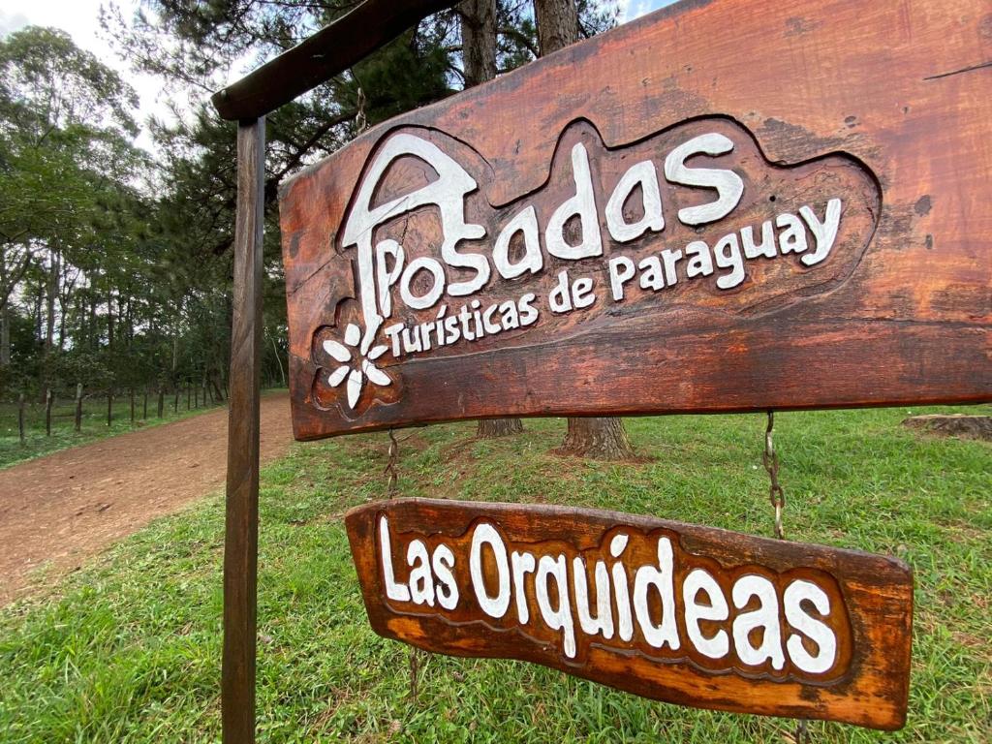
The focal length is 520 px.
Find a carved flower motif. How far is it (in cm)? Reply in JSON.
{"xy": [356, 362], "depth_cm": 71.5}
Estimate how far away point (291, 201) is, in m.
0.79
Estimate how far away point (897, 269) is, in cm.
49.2
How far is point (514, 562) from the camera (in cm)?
60.3
